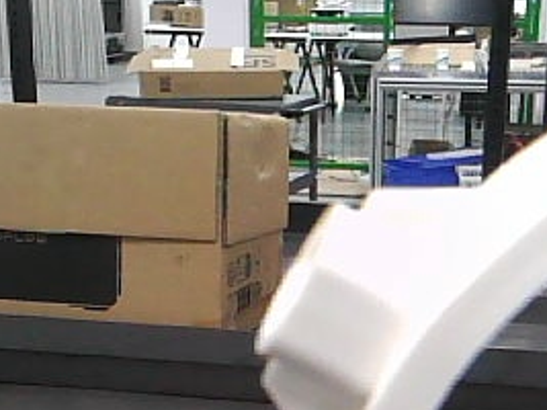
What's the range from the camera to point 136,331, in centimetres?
102.2
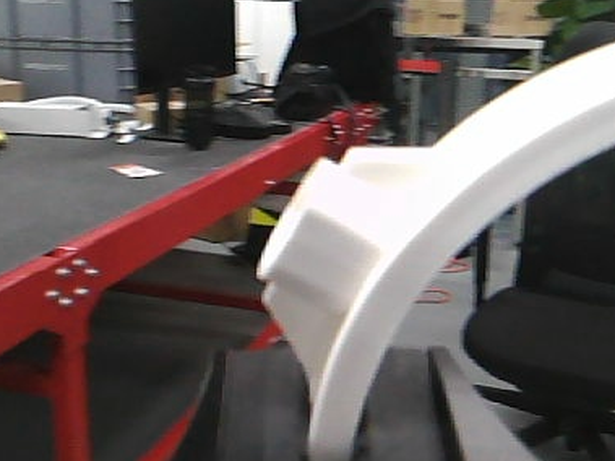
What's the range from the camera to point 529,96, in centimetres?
9.8
